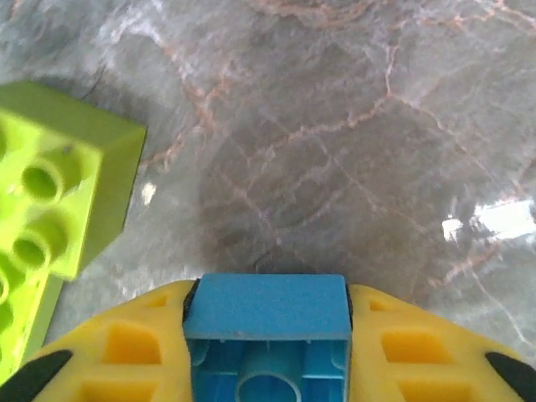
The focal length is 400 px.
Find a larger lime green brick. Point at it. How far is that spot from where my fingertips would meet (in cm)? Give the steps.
Where the fingertips would meet: at (277, 306), depth ≈ 9.3 cm
Larger lime green brick: at (43, 164), depth ≈ 7.2 cm
Ahead = object depth − fingertip depth = 7.2 − 9.3 = -2.1 cm
Right of the fingertips ≈ -4.3 cm
Down from the fingertips ≈ -3.4 cm
Total distance = √(ahead² + right² + down²) = √((-2.1)² + (-4.3)² + (-3.4)²) = 5.9 cm
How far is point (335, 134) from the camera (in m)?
0.09
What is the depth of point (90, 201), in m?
0.08
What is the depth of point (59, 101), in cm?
8.7
